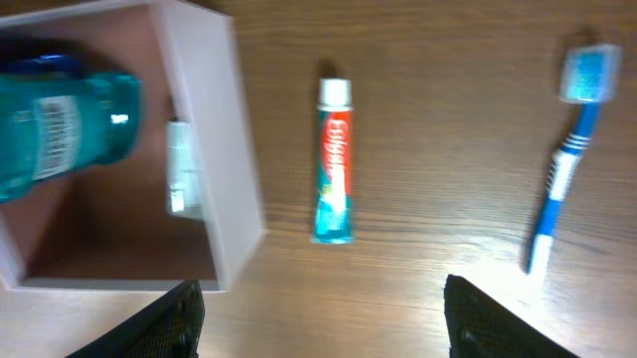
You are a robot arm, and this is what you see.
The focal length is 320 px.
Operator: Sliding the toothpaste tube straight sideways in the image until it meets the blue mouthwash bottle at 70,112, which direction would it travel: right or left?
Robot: Left
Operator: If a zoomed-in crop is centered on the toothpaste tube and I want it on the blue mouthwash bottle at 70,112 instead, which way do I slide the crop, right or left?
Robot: Left
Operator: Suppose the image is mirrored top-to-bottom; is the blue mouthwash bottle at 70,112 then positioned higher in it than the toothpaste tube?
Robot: No
